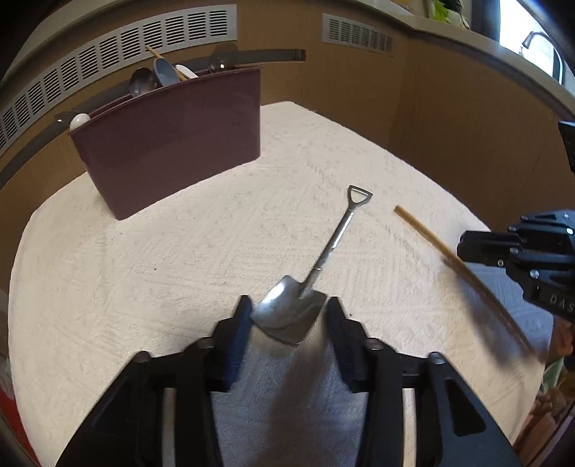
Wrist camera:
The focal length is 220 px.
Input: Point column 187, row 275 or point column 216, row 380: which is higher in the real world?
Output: point column 216, row 380
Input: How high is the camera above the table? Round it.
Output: 5 inches
